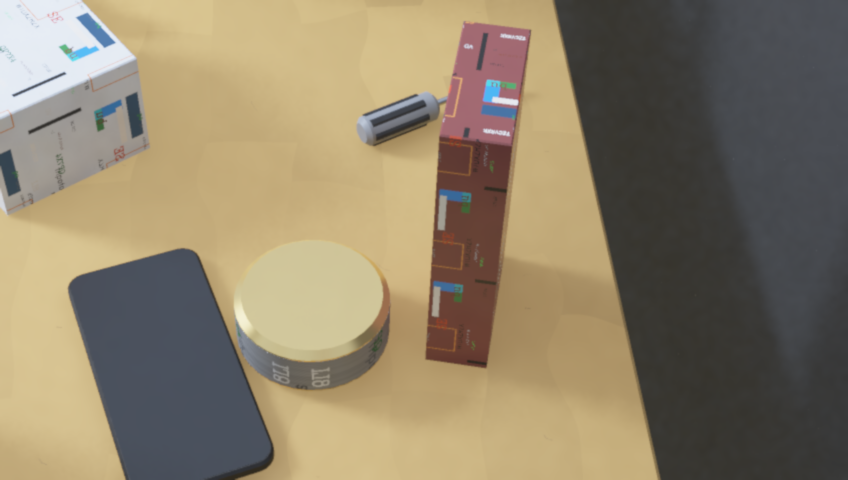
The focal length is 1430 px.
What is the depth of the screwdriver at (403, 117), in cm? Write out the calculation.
Actual span ≈ 2.0 cm
Endpoints: (397, 101), (409, 131)
Span in the image = √((409 − 397)² + (131 − 101)²) = 32 px
Depth = focal length × actual span / span in the image = 1430 × 2.0 / 32 = 89.4 cm
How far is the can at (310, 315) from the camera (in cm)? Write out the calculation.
Actual span ≈ 8.3 cm
Endpoints: (235, 315), (389, 315)
Span in the image = 389 − 235 = 154 px
Depth = focal length × actual span / span in the image = 1430 × 8.3 / 154 = 77.1 cm
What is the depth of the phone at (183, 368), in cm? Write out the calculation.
Actual span ≈ 7.6 cm
Endpoints: (99, 395), (236, 352)
Span in the image = √((236 − 99)² + (395 − 352)²) = 144 px
Depth = focal length × actual span / span in the image = 1430 × 7.6 / 144 = 75.5 cm
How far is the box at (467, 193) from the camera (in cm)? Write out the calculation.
Actual span ≈ 3.6 cm
Endpoints: (436, 190), (510, 199)
Span in the image = √((510 − 436)² + (199 − 190)²) = 75 px
Depth = focal length × actual span / span in the image = 1430 × 3.6 / 75 = 68.6 cm
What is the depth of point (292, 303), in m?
0.770
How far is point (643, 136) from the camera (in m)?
1.216
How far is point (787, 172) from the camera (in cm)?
85.6
